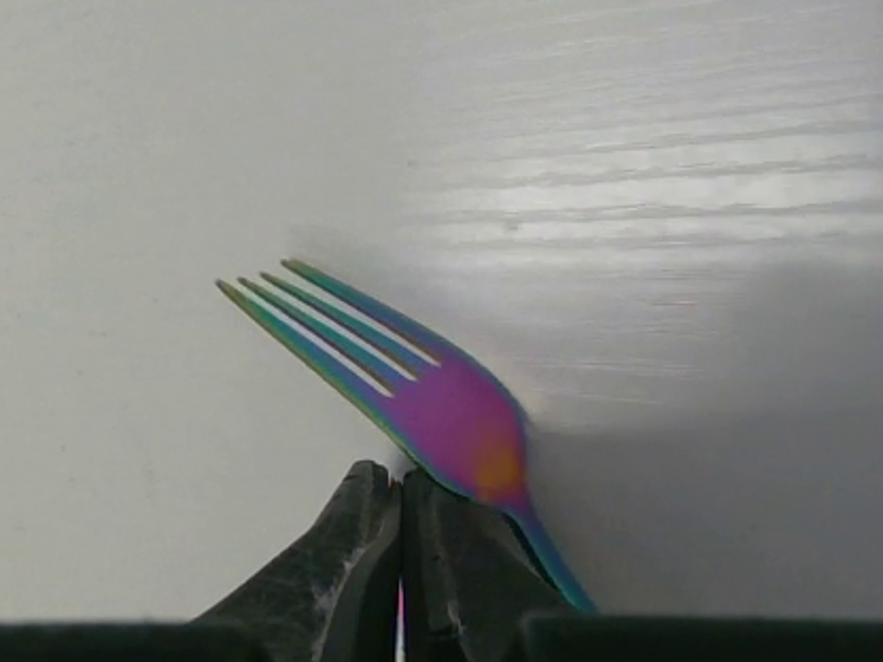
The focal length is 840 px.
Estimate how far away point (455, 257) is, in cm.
13.8
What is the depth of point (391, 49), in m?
0.135
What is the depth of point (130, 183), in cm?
17.5
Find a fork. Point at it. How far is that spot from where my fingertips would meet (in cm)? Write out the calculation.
Where the fingertips would meet: pixel (405, 478), depth ~ 14.9 cm
Fork: pixel (440, 406), depth ~ 13.6 cm
Forward = object depth - fingertip depth = 13.6 - 14.9 = -1.3 cm
Right of the fingertips ~ 0.6 cm
Down from the fingertips ~ -1.3 cm
Total distance = sqrt(forward**2 + right**2 + down**2) = sqrt((-1.3)**2 + 0.6**2 + (-1.3)**2) = 1.9 cm
